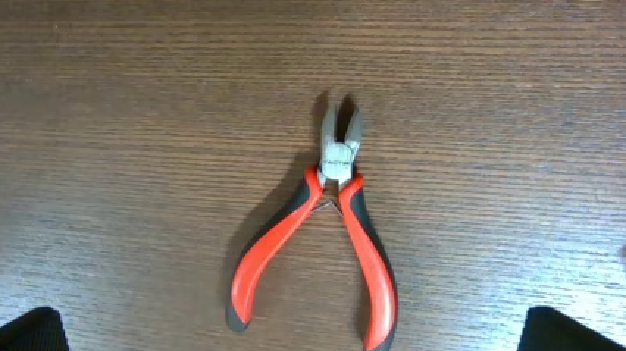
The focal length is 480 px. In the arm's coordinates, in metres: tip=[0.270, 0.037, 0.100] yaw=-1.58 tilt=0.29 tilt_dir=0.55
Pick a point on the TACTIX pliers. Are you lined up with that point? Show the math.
TACTIX pliers: pixel (338, 152)
Going straight down, the gripper lands at: (327, 194)
Offset right in the image ≈ 0.005 m
Offset up in the image ≈ 0.019 m
Image right, in the arm's axes = (cos(yaw), sin(yaw)) = (cos(-1.58), sin(-1.58)) = (-0.009, -1.000)
Image up, in the arm's axes = (-sin(yaw), cos(yaw)) = (1.000, -0.009)
Move = offset right · image right + offset up · image up = 0.005 · (-0.009, -1.000) + 0.019 · (1.000, -0.009) = (0.019, -0.005) m
Target = tip + move = (0.270, 0.037) + (0.019, -0.005) = (0.289, 0.032) m
Length of the move = √(0.019² + (-0.005)²) = 0.01965 m
Lined up (within 0.02 m)? 0.01965 < 0.02, so yes
